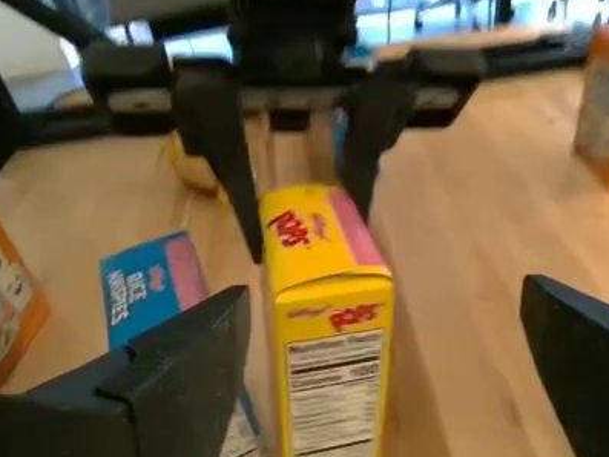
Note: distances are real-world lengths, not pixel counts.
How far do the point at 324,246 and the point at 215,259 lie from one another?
0.784ft

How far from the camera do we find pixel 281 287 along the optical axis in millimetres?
173

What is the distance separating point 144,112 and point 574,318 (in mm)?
216

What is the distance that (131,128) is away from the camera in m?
0.26

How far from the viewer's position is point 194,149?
24.8cm

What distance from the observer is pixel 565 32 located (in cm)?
64.8

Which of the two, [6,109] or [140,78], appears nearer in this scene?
[140,78]

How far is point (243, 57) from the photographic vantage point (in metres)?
0.23

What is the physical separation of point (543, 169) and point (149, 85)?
14.35 inches

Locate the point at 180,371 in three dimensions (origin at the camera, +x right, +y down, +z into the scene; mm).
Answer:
(-18, 21, 75)

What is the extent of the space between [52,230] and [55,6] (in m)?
0.26

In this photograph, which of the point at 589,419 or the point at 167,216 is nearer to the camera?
the point at 589,419

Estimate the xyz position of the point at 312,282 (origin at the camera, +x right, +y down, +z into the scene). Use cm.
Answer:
(0.3, 1.9, 17.5)

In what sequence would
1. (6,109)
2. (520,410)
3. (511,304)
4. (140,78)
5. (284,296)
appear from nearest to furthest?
(284,296) → (140,78) → (520,410) → (511,304) → (6,109)

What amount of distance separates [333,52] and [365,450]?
18.2cm

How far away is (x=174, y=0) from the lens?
0.86 m

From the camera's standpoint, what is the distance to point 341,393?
19.8cm

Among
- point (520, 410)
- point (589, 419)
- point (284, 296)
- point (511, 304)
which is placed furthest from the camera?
point (511, 304)

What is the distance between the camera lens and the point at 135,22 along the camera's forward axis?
0.82 m

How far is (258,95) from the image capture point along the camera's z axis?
0.24 metres

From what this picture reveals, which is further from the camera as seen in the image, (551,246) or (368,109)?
(551,246)

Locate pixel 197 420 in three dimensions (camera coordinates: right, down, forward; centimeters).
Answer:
(-1.7, 3.1, 8.3)
